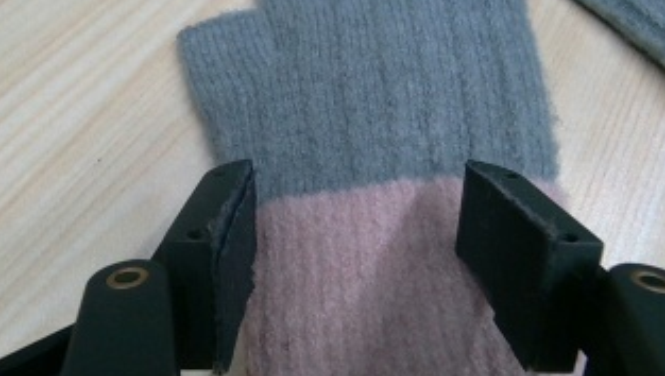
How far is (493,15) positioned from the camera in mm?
154

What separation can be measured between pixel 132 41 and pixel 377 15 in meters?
0.078

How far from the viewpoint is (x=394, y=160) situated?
0.116m

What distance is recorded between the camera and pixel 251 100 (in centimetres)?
13.4

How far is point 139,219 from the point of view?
0.395 ft

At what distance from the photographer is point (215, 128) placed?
0.131 meters

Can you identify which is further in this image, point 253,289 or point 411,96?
point 411,96

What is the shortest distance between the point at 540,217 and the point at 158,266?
0.060m

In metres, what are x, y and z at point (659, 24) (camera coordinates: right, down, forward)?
(0.106, -0.053, 0.149)

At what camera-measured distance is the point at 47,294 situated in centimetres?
11.2

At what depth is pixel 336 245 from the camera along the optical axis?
10.1 cm

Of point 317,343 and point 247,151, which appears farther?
point 247,151

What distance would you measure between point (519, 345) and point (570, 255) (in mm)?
19

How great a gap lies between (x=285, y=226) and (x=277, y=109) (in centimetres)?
4.4

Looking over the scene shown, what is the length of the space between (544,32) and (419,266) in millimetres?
102

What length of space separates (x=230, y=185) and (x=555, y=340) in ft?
0.199

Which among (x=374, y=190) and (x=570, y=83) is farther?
(x=570, y=83)

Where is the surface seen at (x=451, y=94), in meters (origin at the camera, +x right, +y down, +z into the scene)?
(0.036, -0.028, 0.139)

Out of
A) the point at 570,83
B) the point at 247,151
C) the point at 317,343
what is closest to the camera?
the point at 317,343

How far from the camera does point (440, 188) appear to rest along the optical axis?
0.113 metres

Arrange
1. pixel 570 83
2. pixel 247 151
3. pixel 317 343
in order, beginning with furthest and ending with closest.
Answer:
pixel 570 83 > pixel 247 151 > pixel 317 343

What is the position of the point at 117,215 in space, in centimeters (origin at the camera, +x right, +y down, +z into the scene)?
(-5.7, 0.7, 12.0)

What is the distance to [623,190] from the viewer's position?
0.134 meters
